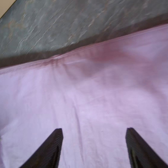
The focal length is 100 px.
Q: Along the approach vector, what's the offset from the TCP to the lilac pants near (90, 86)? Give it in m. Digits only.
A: 0.070
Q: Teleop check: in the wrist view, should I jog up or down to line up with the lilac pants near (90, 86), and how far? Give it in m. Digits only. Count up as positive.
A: +0.009
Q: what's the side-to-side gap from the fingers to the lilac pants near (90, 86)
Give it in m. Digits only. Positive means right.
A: -0.004
